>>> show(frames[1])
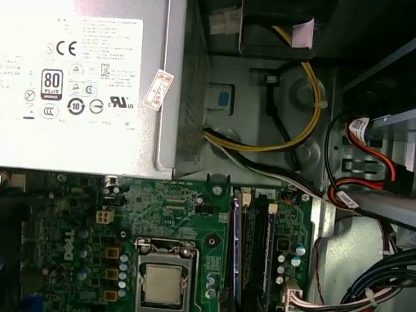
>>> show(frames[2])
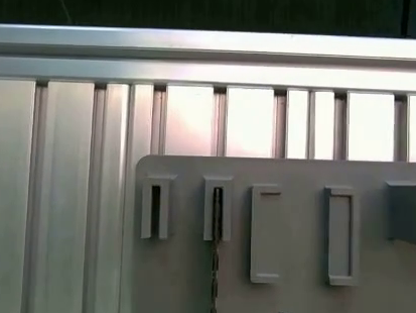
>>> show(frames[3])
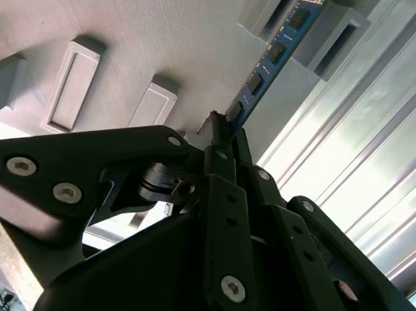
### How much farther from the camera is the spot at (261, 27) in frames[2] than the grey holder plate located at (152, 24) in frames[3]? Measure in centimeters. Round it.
91 cm.

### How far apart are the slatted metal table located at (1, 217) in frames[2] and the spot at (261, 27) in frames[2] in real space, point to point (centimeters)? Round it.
Roughly 95 cm.

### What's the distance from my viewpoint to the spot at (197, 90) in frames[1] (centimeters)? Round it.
Roughly 19 cm.

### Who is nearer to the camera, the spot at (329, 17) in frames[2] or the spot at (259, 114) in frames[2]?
The spot at (259, 114) in frames[2].

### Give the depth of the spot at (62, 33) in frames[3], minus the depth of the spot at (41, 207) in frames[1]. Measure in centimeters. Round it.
-11 cm.

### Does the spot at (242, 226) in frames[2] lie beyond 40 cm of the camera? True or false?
False.

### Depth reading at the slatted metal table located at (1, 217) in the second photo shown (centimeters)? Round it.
Roughly 26 cm.

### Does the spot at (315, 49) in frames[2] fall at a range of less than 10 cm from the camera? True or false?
False.

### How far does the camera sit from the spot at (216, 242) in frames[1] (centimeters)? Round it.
Roughly 27 cm.

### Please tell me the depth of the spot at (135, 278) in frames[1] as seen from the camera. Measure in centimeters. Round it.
Roughly 27 cm.

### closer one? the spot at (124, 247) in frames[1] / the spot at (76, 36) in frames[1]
The spot at (76, 36) in frames[1].

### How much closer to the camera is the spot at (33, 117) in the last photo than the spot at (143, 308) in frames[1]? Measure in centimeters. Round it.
7 cm.

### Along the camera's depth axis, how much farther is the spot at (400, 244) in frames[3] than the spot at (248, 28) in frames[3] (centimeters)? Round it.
Roughly 11 cm.

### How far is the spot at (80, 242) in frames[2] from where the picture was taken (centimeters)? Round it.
Roughly 26 cm.

